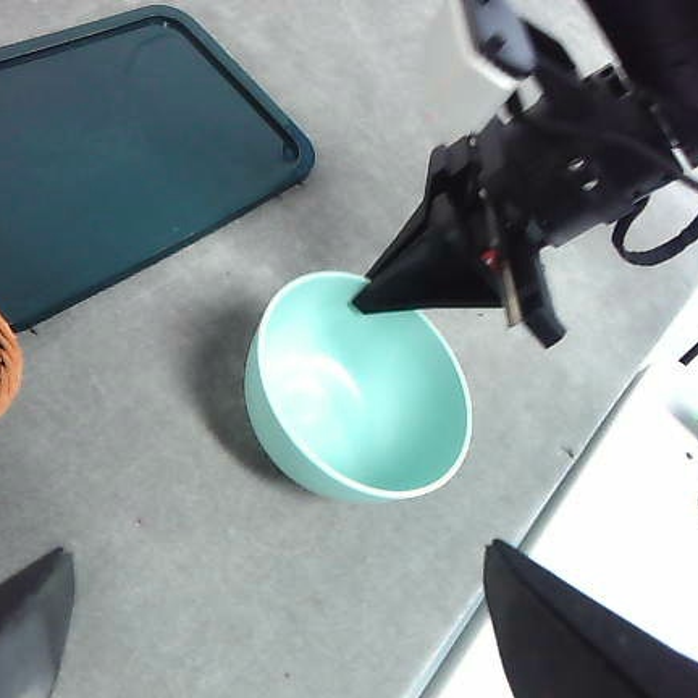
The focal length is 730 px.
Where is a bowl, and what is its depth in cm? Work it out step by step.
Pixel: (359, 390)
Edge pixels: (244, 386), (466, 386)
Apparent size = 466 - 244 = 222 px
Actual size ~ 11.6 cm
Depth = focal length * actual size / apparent size = 730 * 11.6 / 222 = 38.1 cm
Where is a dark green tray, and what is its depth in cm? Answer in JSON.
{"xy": [62, 154], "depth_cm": 42.5}
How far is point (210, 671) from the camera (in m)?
0.324
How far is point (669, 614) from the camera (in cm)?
43.7
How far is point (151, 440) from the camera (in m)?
0.365
